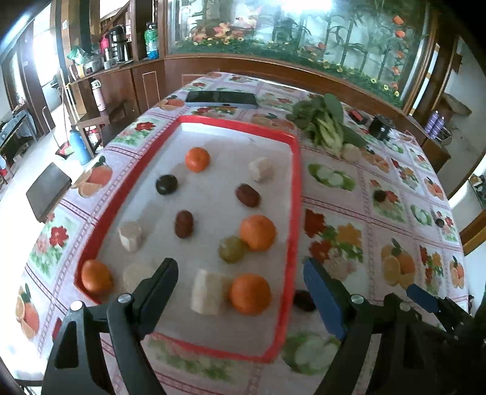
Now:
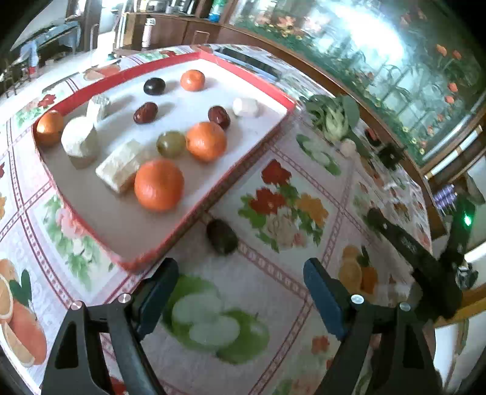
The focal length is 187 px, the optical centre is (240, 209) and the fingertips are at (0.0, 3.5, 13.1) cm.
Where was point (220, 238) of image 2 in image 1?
[304, 303]
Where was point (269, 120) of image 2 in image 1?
[284, 168]
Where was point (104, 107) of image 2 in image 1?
[140, 236]
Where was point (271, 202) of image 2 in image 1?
[322, 251]
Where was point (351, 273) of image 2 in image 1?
[391, 266]
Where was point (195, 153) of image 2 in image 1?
[257, 249]
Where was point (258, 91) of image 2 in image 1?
[255, 137]
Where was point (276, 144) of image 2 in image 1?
[300, 192]
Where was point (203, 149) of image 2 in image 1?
[263, 244]
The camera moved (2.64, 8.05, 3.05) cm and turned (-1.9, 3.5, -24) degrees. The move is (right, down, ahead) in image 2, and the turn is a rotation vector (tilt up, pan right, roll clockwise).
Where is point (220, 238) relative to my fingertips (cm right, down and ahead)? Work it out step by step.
Match in image 1: (304, 303)
Lens distortion: too large to triangulate
Depth by eye ≈ 12.7 cm
Right of the camera = (x - centre x) × depth / focal length = (220 - 240) × 12.7 / 187 = -1.4 cm
Down from the camera = (y - centre y) × depth / focal length = (238 - 209) × 12.7 / 187 = 2.0 cm
Offset = (right, down, depth) - fingertips = (-1.4, 2.0, 12.7) - (0.0, 3.5, 13.1) = (-1.4, -1.5, -0.4) cm
Is that point where the fingertips would close? maybe
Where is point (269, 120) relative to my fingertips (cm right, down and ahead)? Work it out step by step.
Match in image 1: (284, 168)
Lens distortion: too large to triangulate
Depth by eye ≈ 23.6 cm
Right of the camera ≈ 4.0 cm
Down from the camera ≈ -12.3 cm
Offset = (right, down, depth) - fingertips = (4.0, -12.3, 23.6) - (0.0, 3.5, 13.1) = (4.0, -15.8, 10.5) cm
Is that point where the fingertips would close? no
